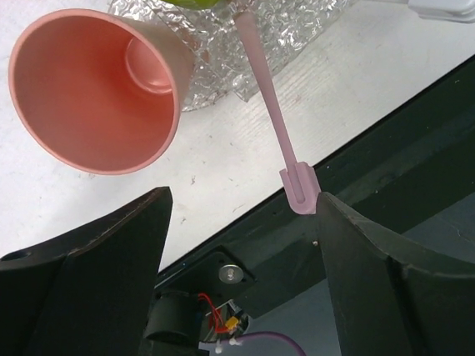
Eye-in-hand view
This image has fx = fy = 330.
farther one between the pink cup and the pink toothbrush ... the pink cup
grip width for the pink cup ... 3 inches
